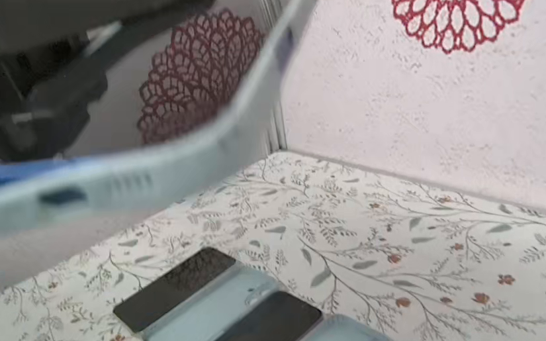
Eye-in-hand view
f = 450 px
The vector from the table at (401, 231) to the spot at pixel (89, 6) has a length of 47.7 cm.
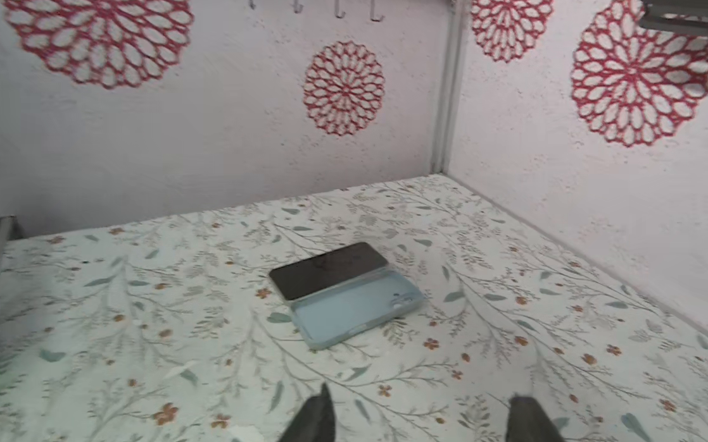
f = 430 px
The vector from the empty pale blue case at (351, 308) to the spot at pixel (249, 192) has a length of 37.9 cm.
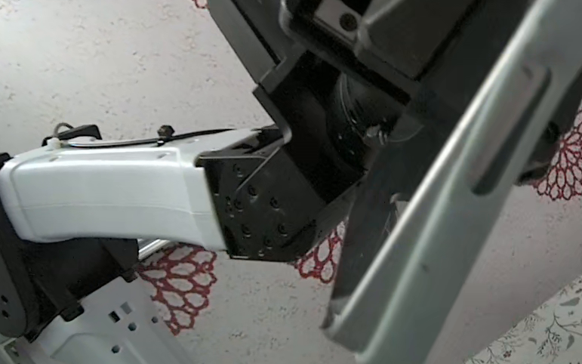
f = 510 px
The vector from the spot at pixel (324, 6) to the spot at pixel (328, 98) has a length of 9.4 cm.
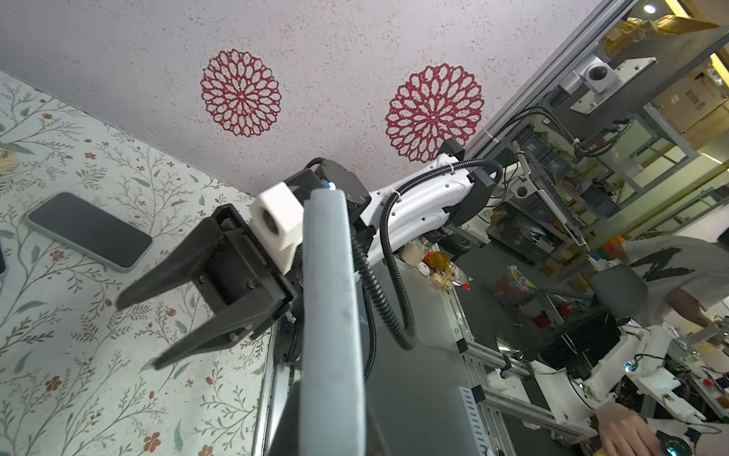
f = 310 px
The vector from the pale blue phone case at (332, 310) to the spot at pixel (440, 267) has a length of 99.0 cm.
